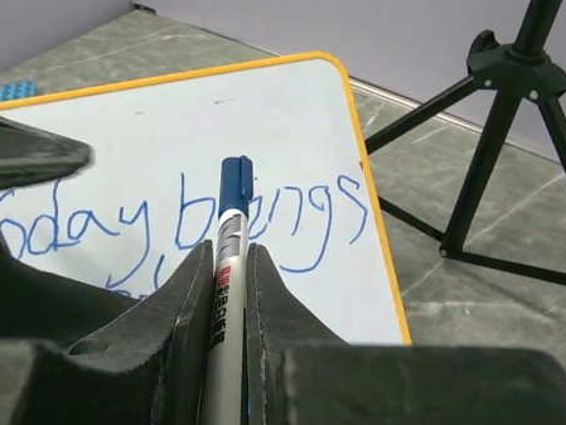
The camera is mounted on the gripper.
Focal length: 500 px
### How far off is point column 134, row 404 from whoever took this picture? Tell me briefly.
5.1 centimetres.

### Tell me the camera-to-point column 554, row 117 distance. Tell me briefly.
Around 35.3 centimetres.

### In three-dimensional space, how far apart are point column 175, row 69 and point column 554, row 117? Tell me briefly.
Somewhere around 57.2 centimetres.

